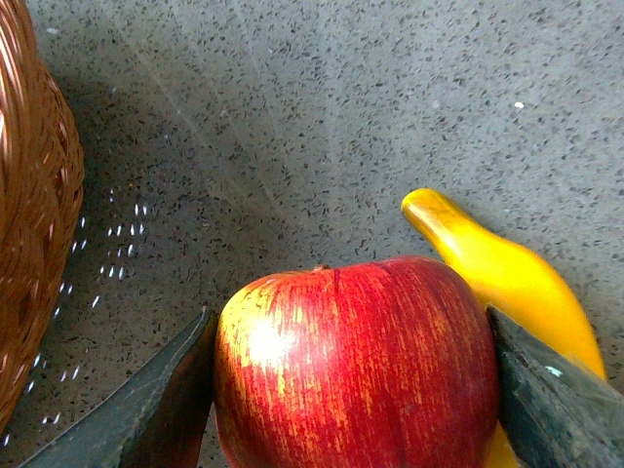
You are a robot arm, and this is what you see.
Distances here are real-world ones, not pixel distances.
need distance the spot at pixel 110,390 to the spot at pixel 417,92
17.9 centimeters
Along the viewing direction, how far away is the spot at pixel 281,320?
8.0 centimeters
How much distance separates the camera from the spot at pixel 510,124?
16.5 centimeters
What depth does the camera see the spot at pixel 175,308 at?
15.9 centimeters
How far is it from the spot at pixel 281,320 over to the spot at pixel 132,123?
14.4 centimeters
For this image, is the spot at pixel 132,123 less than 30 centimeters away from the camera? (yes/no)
yes
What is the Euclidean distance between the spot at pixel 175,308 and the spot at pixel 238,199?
5.2 centimeters
